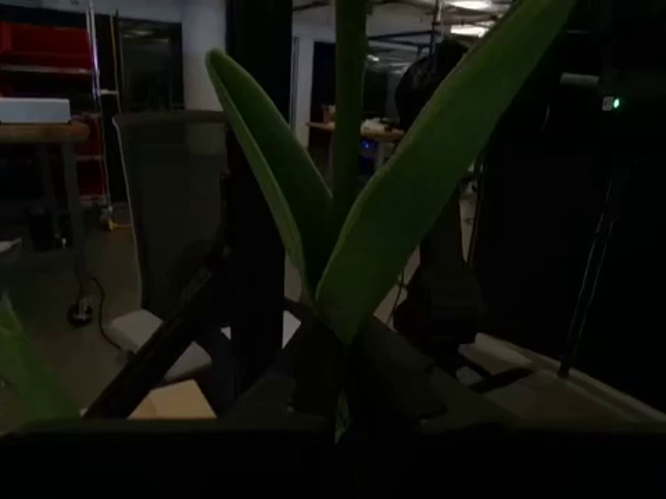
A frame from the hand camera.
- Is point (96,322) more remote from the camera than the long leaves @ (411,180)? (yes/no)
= yes
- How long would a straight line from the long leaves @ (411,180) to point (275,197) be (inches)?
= 1.3
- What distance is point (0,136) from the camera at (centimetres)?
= 175.0
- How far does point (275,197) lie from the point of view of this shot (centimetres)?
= 10.2
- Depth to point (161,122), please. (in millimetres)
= 1064
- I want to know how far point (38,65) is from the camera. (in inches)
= 123.5
